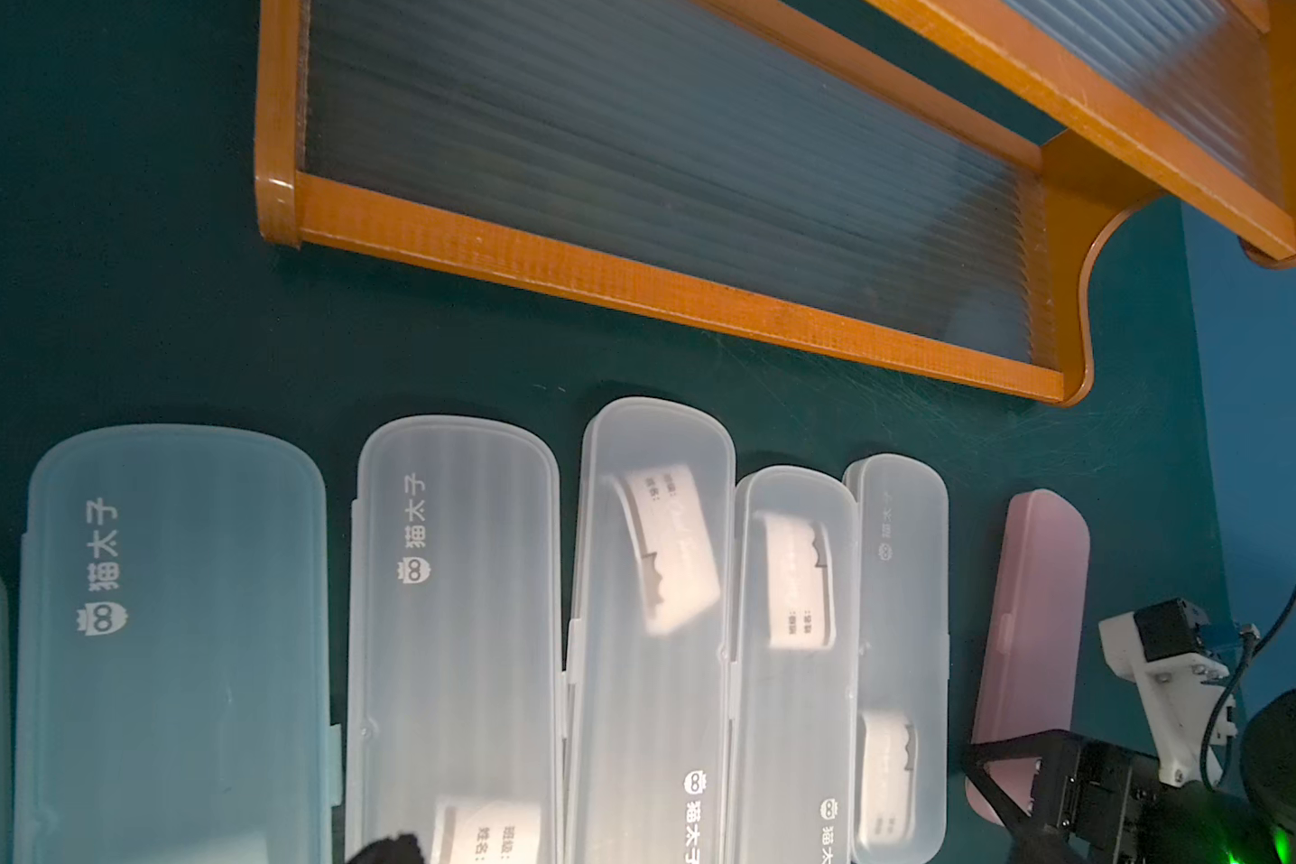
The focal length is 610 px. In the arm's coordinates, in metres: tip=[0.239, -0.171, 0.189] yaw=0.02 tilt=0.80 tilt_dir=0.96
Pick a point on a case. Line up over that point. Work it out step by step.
Case: pixel (455, 558)
Going straight down, the gripper lands at: (501, 685)
Error right in the picture ≈ -0.019 m
Error up in the picture ≈ 0.045 m
Picture right, in the arm's axes = (cos(yaw), sin(yaw)) = (cos(0.02), sin(0.02)) = (1.000, 0.020)
Picture up, in the arm's axes = (-sin(yaw), cos(yaw)) = (-0.020, 1.000)
Move = error right * picture right + error up * picture up = -0.019 * (1.000, 0.020) + 0.045 * (-0.020, 1.000) = (-0.020, 0.045) m
Target = tip + move = (0.239, -0.171) + (-0.020, 0.045) = (0.219, -0.126) m
Distance to move = sqrt((-0.020)^2 + 0.045^2) = 0.049 m
Lined up already (within 0.02 m)? 0.049 >= 0.02, so no
